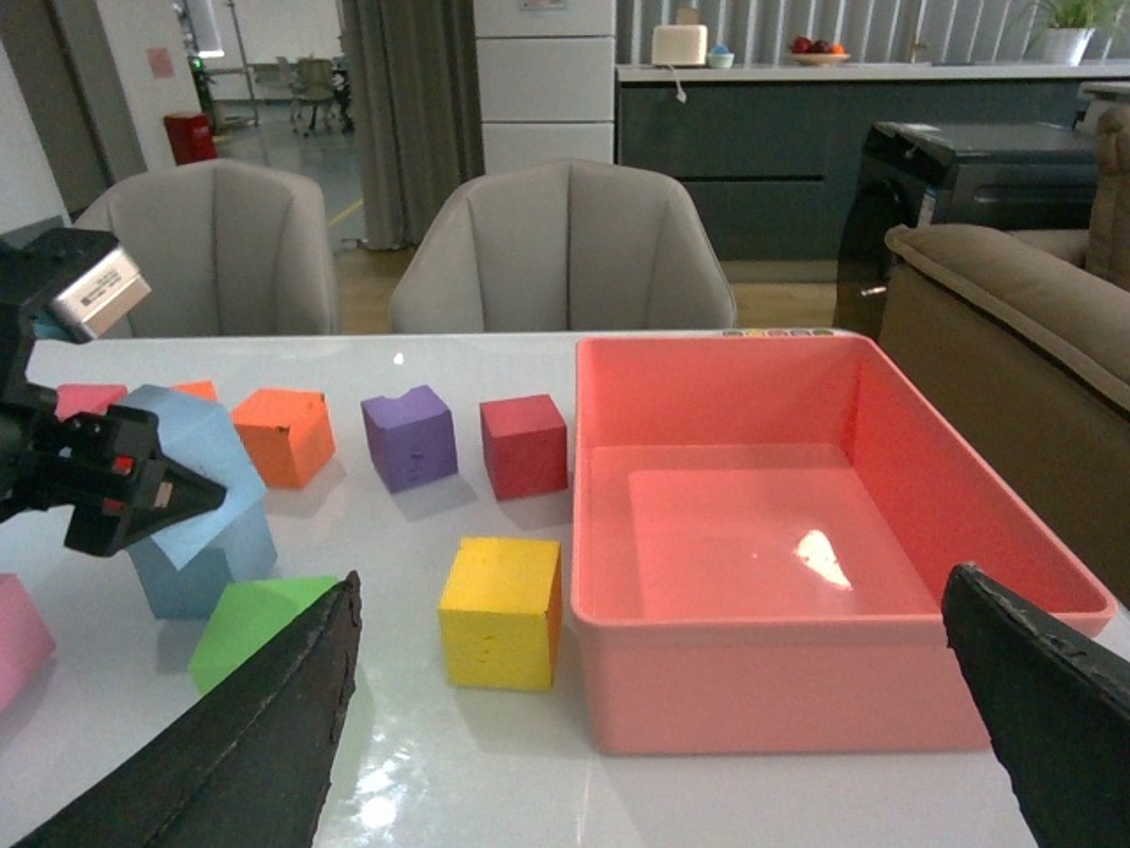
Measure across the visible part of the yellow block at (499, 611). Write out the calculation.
True size: about 8.3 cm
Opposite edges: (496, 686), (503, 540)
Apparent size = sqrt((503 - 496)^2 + (686 - 540)^2) = 146 px
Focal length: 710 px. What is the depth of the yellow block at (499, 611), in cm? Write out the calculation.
Depth = focal length * true size / apparent size = 710 * 8.3 / 146 = 40.4 cm
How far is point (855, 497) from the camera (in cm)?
56.0
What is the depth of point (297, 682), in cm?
8.0
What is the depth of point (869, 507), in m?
0.545
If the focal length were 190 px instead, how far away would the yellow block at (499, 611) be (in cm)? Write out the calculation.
Depth = focal length * true size / apparent size = 190 * 8.3 / 146 = 10.8 cm
